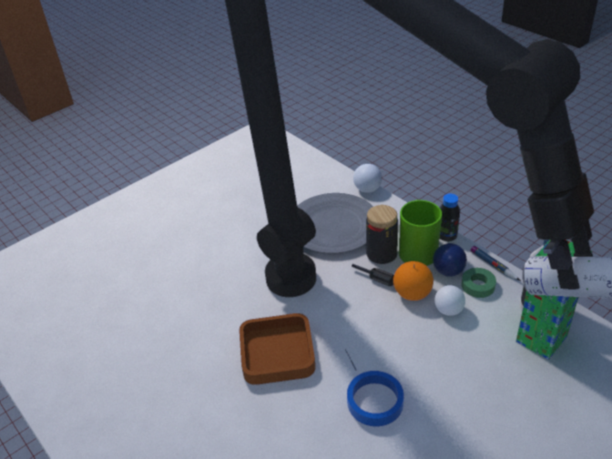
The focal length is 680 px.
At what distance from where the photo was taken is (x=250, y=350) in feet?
4.15

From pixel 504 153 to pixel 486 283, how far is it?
1637 millimetres

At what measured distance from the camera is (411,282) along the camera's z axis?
1289mm

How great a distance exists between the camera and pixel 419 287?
128.9 cm

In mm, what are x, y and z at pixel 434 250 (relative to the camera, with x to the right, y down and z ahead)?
(262, 44, 1389)

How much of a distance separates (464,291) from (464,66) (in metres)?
0.61

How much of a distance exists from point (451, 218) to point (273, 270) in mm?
382

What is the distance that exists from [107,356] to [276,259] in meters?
0.37

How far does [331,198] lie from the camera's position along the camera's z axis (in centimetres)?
157.0

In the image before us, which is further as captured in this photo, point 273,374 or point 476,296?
point 476,296

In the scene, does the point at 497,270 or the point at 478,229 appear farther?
the point at 478,229

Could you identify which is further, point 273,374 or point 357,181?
point 357,181

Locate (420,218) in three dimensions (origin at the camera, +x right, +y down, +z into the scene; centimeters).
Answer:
(23.7, -2.4, 141.9)

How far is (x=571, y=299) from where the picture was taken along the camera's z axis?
1.14 m

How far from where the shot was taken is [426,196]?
2663 mm

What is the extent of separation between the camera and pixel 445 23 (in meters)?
0.82

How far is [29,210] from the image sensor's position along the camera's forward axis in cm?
275.7
